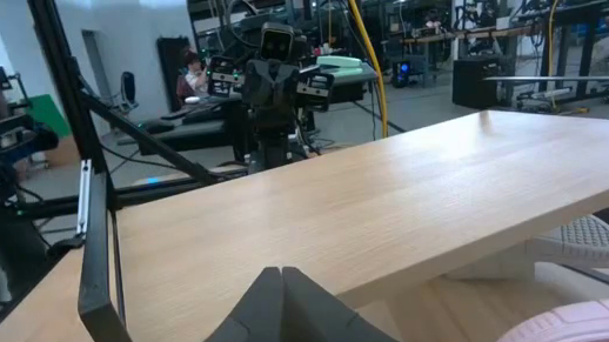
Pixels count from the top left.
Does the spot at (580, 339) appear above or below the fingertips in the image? below
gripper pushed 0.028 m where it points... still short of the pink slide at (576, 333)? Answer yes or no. yes
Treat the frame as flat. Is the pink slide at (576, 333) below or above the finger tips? below
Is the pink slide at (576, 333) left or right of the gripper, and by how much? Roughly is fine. right: 0.15 m
